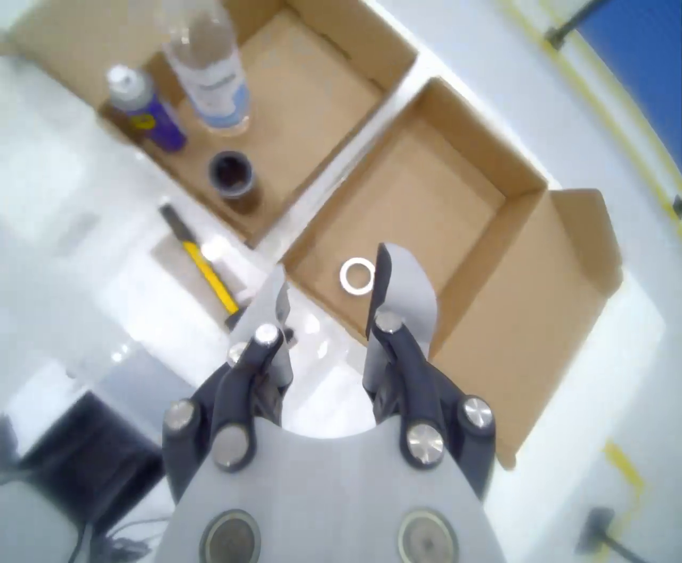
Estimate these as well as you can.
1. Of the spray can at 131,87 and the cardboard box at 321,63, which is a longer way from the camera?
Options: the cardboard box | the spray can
the cardboard box
